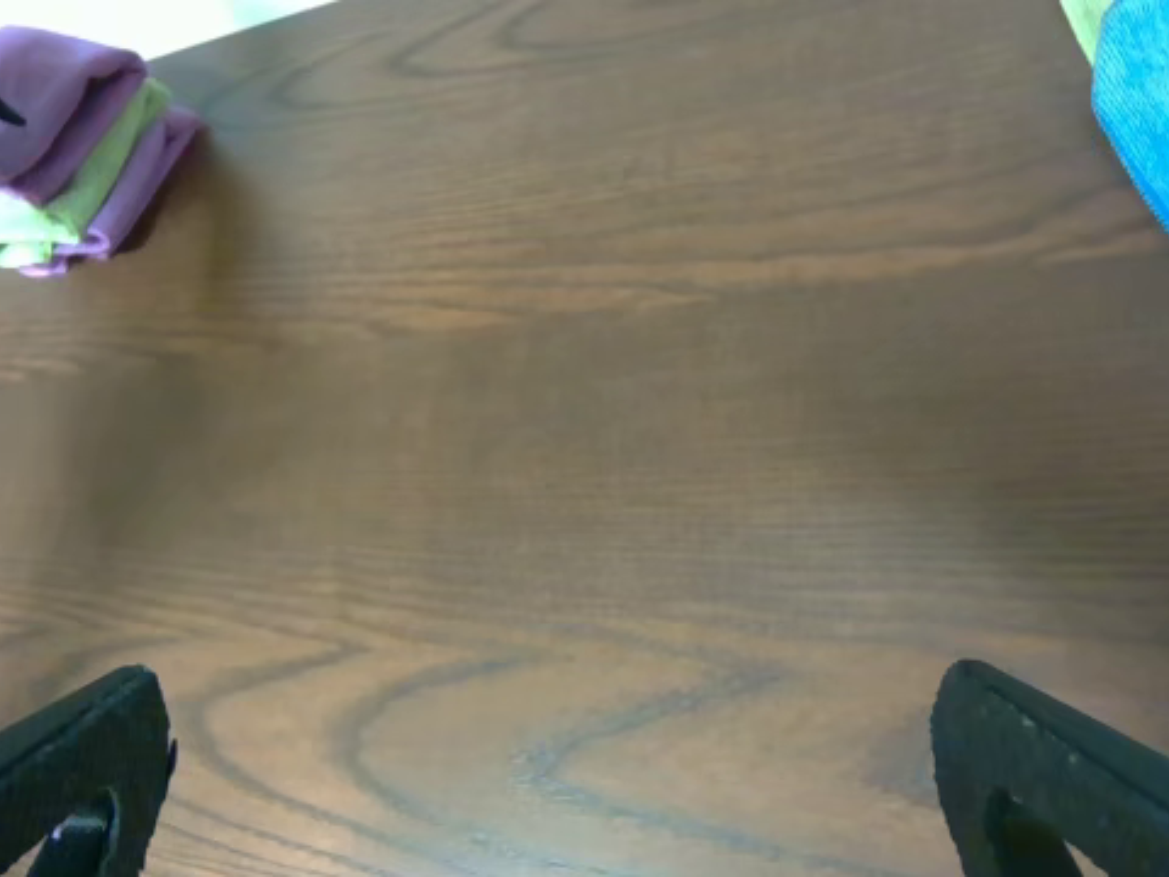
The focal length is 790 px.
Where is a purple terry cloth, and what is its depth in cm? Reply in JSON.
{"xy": [169, 135], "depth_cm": 63.1}
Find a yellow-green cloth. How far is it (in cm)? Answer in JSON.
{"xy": [28, 227], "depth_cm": 57.6}
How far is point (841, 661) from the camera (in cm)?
30.1
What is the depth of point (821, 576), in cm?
31.7
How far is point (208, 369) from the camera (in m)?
0.513
